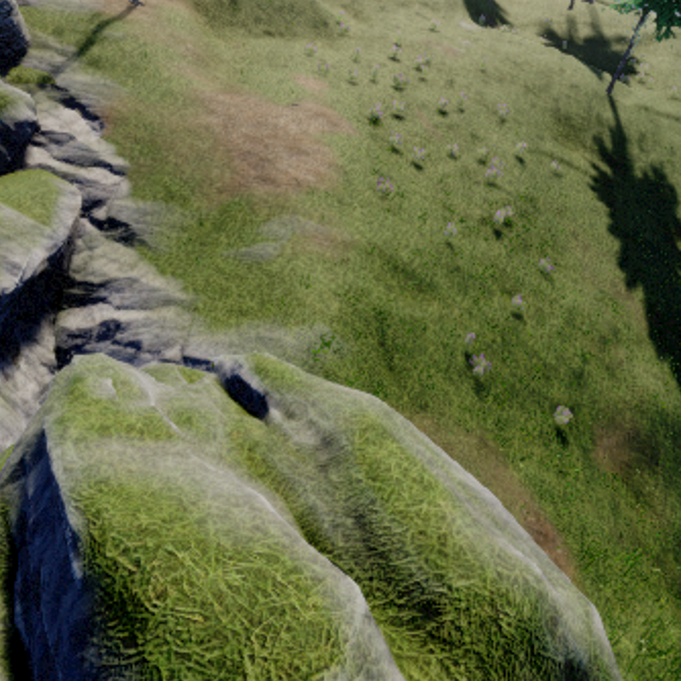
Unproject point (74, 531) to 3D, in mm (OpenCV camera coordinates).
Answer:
(-1427, 1014, 3733)

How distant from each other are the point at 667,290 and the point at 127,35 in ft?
83.3

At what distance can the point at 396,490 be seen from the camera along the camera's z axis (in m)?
4.54

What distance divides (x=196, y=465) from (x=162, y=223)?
57.2ft

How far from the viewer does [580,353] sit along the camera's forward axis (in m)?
23.2

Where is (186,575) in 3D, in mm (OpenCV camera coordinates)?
(-697, 1069, 3154)

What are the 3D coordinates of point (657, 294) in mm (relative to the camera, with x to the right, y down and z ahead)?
(13511, -2006, 26805)

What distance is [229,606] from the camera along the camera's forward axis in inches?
119

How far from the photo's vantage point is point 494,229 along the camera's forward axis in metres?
26.0

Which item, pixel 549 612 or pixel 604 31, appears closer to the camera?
pixel 549 612

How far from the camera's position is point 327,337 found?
55.5 ft

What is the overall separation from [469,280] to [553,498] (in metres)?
8.02

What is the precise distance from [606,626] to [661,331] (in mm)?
13438

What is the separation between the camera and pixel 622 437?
21965mm

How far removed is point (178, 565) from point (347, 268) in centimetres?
1647

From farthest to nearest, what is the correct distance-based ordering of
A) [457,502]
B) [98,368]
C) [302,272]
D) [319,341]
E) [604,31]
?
[604,31]
[302,272]
[319,341]
[98,368]
[457,502]

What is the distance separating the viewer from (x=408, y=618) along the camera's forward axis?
152 inches

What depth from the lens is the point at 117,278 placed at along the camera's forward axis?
64.0ft

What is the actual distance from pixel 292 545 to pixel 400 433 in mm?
2063

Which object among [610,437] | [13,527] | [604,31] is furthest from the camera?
[604,31]

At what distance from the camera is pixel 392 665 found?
3294 mm

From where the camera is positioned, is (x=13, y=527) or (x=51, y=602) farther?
(x=13, y=527)

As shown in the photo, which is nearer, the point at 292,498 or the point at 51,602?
the point at 51,602
